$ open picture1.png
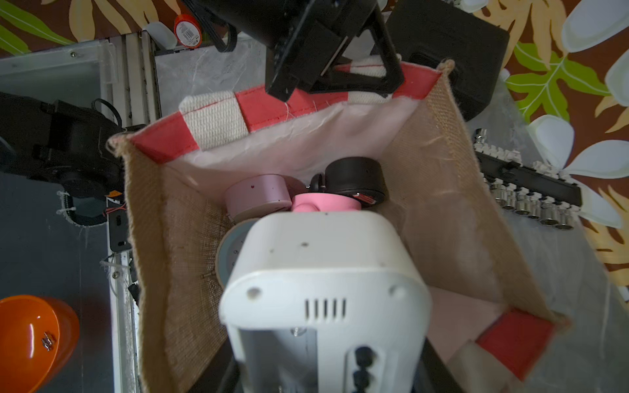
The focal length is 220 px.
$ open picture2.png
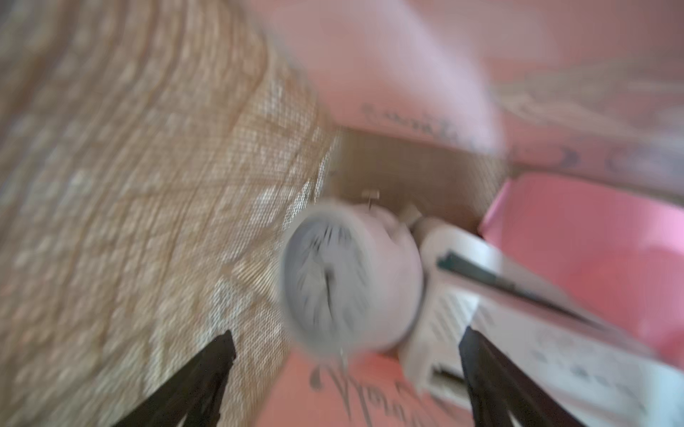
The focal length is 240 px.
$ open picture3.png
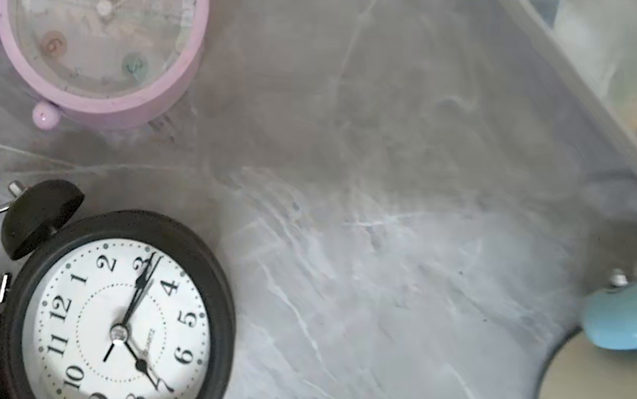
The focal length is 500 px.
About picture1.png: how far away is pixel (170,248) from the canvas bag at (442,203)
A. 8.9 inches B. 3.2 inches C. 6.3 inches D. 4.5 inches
A
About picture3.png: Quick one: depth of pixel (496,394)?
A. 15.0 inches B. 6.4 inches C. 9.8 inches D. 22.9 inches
C
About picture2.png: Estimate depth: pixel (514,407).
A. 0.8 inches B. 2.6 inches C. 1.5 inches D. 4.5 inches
B
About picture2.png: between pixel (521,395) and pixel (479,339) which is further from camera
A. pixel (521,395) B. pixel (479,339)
B
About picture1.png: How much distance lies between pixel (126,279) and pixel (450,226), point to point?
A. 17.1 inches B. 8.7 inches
A
